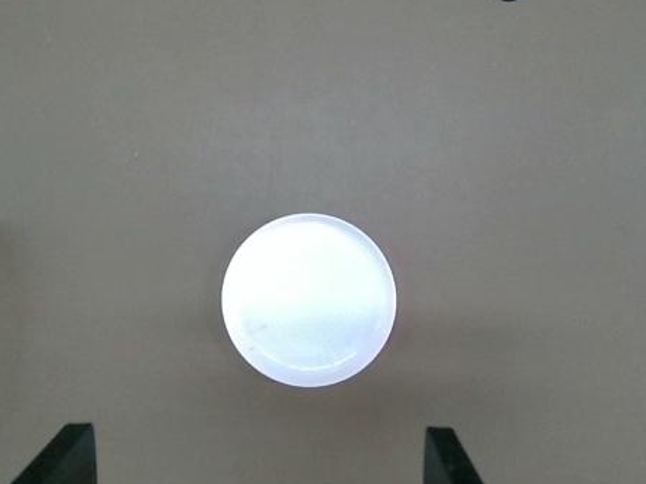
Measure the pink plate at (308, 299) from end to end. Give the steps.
Physical size ≈ 18.9 cm
Opposite edges: (221, 300), (396, 300)
Size in the image = 396 - 221 = 175 px
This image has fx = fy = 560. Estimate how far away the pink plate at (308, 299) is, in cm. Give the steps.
Depth = focal length * physical size / size in the image = 560 * 18.9 / 175 = 60.5 cm
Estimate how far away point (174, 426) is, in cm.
62.9
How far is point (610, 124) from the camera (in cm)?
59.7
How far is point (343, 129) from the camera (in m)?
0.61
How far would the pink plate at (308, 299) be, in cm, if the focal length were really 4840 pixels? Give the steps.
Depth = focal length * physical size / size in the image = 4840 * 18.9 / 175 = 522.7 cm
